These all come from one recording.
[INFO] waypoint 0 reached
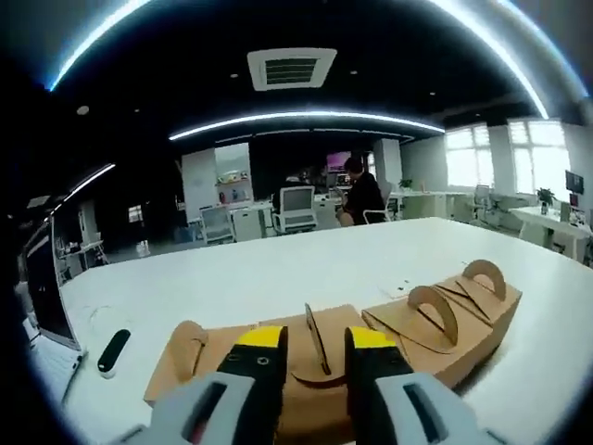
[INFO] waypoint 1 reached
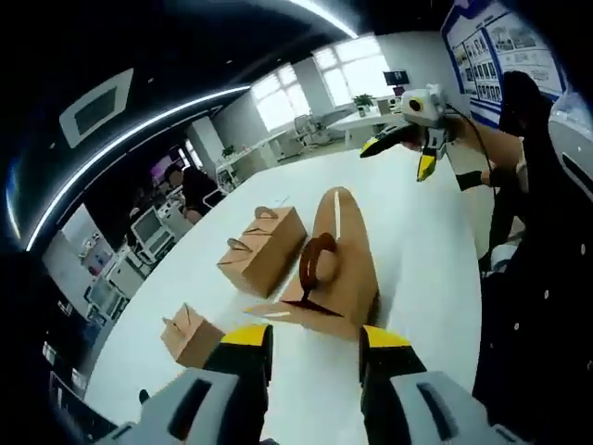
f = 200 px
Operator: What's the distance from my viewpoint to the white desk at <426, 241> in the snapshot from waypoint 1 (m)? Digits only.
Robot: 0.32
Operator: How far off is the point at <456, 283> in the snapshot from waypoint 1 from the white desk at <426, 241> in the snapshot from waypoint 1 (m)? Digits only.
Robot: 0.11
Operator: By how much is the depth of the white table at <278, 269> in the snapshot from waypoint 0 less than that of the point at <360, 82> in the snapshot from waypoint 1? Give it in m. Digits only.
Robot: 2.70
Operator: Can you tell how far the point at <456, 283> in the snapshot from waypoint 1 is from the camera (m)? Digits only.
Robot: 0.23
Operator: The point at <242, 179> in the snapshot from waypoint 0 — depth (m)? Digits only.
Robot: 3.45
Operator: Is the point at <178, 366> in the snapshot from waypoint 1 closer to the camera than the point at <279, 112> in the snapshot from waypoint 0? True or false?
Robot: true
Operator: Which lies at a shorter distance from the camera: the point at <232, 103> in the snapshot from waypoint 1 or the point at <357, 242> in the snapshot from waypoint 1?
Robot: point at <357, 242> in the snapshot from waypoint 1
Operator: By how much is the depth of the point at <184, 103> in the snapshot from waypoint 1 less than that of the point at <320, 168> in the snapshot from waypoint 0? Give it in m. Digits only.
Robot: 2.35
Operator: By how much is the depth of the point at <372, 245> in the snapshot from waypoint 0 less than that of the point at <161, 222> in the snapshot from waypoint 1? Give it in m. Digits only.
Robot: 1.34
